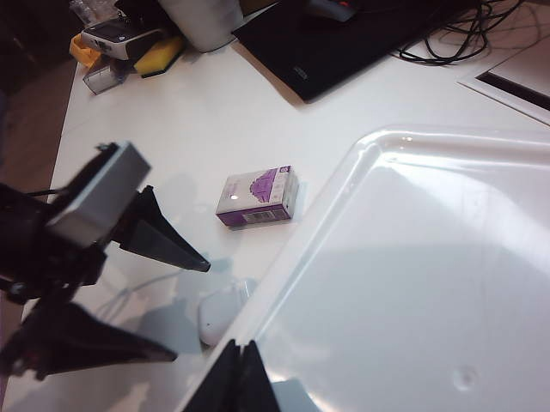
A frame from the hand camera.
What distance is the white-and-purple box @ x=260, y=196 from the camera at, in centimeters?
Roughly 38.0 centimeters from the viewpoint.
